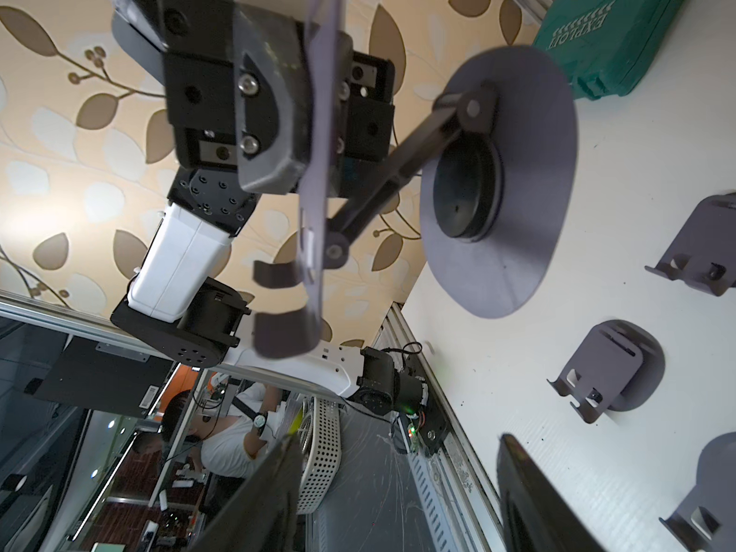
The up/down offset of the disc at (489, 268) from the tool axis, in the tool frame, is 43 millimeters up.
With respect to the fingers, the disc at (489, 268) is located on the right.
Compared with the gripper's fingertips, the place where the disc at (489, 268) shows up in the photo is higher.
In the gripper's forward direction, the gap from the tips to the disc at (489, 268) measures 33 millimeters.
